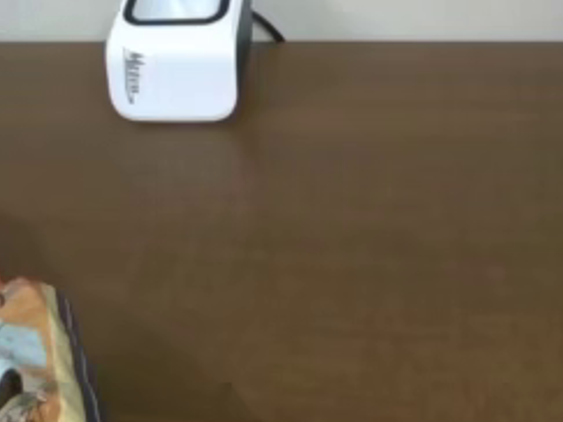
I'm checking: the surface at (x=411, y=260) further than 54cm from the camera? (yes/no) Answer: No.
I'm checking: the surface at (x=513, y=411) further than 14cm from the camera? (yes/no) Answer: Yes.
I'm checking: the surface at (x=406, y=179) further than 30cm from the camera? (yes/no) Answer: Yes.
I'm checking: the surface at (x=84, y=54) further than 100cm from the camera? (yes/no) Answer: No.
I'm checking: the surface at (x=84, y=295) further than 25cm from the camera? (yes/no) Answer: Yes.
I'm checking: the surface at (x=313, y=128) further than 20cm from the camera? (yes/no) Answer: Yes.
